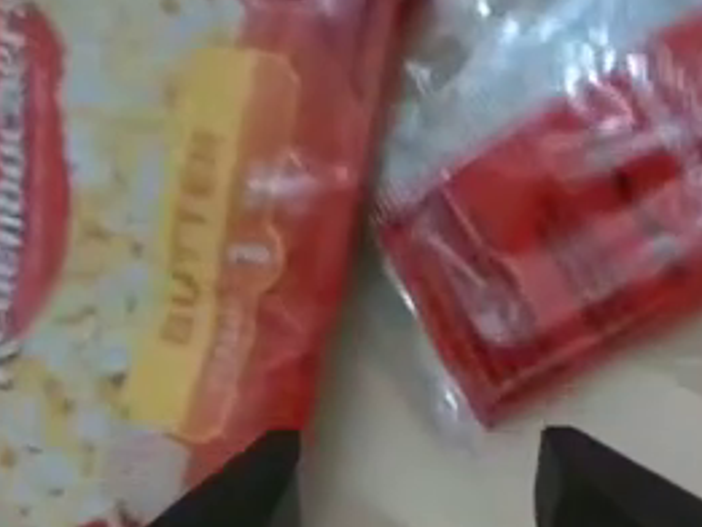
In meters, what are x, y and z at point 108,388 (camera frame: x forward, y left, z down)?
(0.145, 0.041, 0.021)

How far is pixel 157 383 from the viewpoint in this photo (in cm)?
14.3

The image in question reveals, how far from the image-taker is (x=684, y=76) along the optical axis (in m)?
0.130

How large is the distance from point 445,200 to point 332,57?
0.029 m

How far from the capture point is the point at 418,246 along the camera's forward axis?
0.140 meters

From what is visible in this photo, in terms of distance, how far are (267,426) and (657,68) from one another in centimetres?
8.0

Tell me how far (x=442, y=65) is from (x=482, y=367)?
49mm

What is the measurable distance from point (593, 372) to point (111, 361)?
0.258ft

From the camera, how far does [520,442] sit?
0.138 metres

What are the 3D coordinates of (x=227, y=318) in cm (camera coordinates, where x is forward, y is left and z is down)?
(14.0, 2.0, 0.9)

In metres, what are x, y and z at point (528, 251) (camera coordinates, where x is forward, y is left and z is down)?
(0.135, -0.027, -0.002)

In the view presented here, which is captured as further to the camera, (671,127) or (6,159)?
(6,159)

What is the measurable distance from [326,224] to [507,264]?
1.14 inches

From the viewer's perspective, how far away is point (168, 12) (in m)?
0.146

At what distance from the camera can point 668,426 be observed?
0.128 metres

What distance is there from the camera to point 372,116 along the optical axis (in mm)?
142

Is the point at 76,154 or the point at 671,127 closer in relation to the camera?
the point at 671,127

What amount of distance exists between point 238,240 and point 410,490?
49 millimetres

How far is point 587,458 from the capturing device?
94 mm

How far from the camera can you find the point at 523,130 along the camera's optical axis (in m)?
0.138
